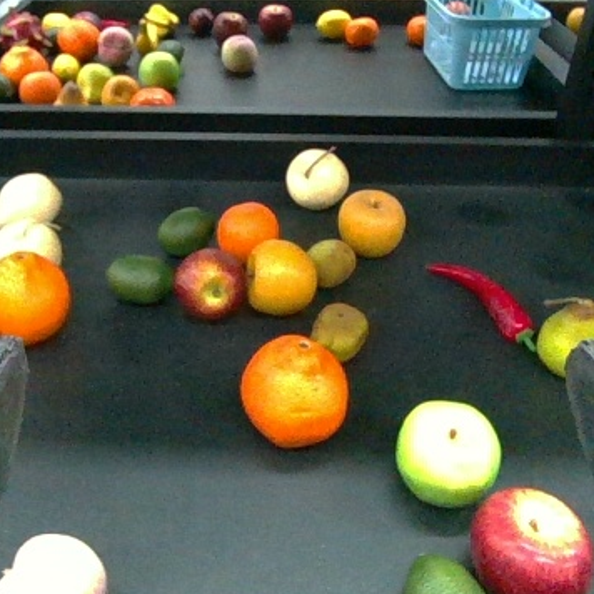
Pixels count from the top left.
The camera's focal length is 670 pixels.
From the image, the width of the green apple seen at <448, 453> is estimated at 85 mm.
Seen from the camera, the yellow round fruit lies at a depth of 747 mm.
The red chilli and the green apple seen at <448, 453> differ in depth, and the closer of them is the green apple.
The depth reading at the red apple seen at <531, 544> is 466 mm.
